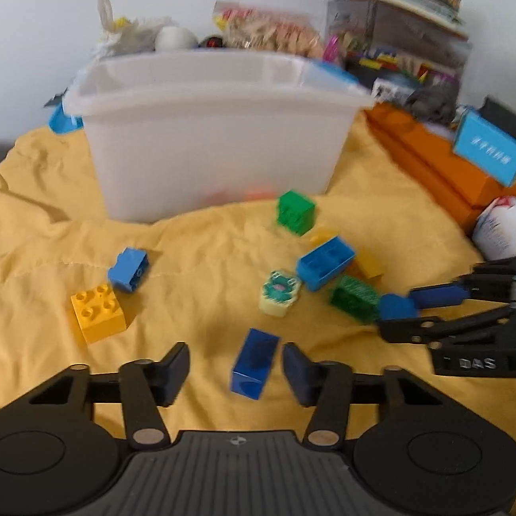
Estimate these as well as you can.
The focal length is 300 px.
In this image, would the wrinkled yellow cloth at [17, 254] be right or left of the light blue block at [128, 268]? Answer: left
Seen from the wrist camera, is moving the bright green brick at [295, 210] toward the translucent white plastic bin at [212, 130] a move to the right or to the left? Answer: left
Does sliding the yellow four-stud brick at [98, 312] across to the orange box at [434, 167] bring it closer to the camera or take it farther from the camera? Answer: farther
